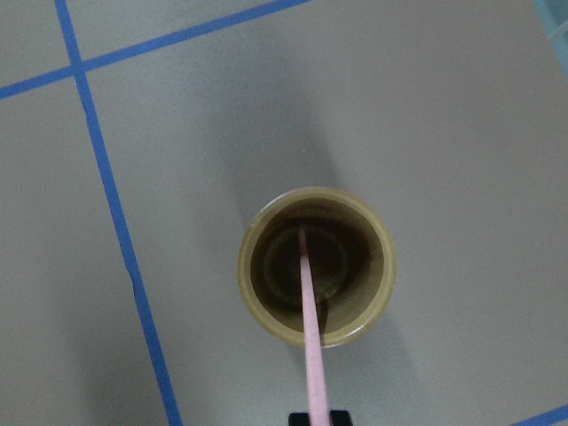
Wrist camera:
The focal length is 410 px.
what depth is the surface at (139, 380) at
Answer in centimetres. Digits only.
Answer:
33.1
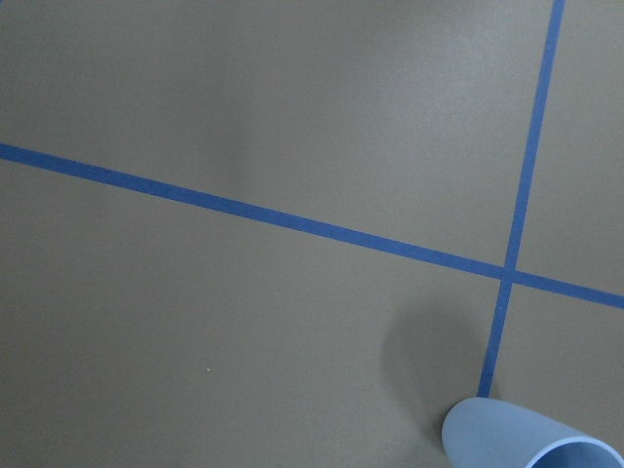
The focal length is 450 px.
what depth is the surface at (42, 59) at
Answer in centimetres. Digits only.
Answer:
29.7
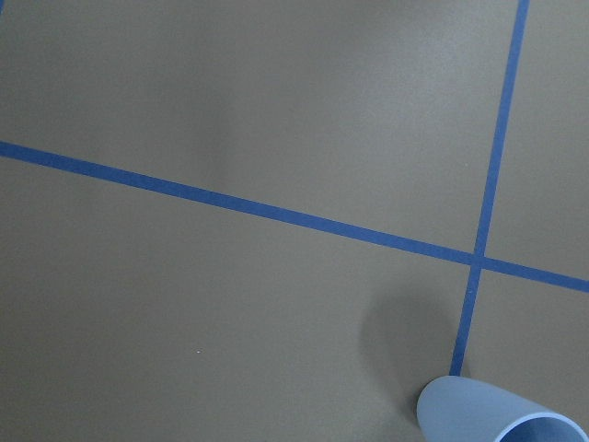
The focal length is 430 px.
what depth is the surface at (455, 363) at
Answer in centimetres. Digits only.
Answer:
34.8
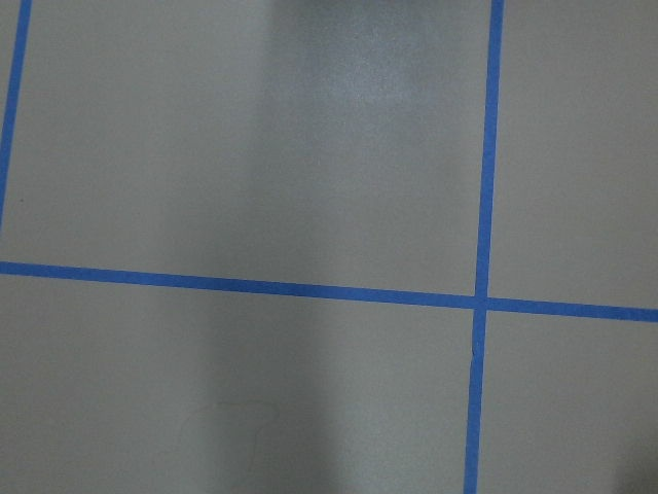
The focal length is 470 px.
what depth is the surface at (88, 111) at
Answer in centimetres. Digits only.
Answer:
39.5
